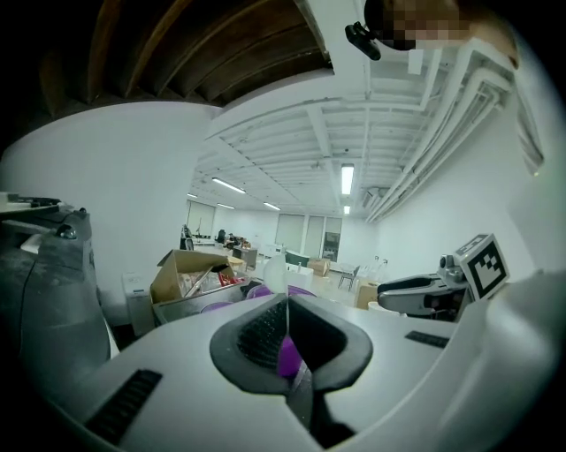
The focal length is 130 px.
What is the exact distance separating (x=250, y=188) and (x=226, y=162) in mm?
1468

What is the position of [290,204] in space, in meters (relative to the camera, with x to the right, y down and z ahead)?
(0.202, -0.874, 4.802)

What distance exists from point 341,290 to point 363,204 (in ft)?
8.947

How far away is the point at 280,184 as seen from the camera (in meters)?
3.790

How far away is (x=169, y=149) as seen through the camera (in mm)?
880

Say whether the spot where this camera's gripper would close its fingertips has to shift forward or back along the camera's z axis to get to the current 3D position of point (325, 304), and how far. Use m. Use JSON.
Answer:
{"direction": "back", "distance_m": 0.024}

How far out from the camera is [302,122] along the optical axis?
1.470 m

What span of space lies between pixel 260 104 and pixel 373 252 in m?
5.195

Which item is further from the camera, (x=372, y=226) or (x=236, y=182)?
(x=372, y=226)

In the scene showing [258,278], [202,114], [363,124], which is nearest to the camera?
[258,278]

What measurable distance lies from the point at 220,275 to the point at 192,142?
135.2 cm

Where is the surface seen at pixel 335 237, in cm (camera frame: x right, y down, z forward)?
(188.4, 32.2, 481.1)

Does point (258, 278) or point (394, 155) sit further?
point (394, 155)

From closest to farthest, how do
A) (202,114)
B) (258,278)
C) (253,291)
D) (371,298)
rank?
1. (253,291)
2. (258,278)
3. (202,114)
4. (371,298)

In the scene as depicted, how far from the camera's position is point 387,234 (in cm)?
338.7

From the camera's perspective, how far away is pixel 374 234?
4.372m

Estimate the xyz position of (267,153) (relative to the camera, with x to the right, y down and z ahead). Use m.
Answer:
(-0.326, -1.415, 2.310)

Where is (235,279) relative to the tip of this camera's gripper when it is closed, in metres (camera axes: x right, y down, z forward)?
(-0.298, 0.249, 0.628)

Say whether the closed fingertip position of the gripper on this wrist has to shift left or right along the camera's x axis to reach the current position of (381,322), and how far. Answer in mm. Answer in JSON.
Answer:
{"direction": "right", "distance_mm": 42}

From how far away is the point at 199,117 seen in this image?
40.73 inches

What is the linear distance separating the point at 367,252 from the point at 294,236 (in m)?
2.818

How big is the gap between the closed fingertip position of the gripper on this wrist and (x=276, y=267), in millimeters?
30

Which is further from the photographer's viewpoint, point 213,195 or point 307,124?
point 213,195

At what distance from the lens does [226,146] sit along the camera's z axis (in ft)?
6.799

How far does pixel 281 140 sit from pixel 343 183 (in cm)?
131.1

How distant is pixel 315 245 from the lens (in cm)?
499.1

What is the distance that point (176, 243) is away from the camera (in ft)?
3.793
